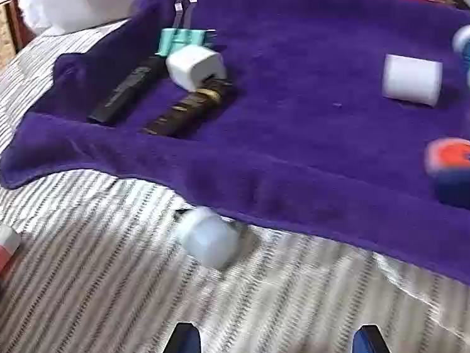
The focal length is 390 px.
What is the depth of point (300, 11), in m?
0.286
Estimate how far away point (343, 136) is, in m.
0.215
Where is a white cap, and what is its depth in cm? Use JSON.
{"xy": [208, 236], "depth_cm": 17.1}
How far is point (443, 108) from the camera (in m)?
0.221
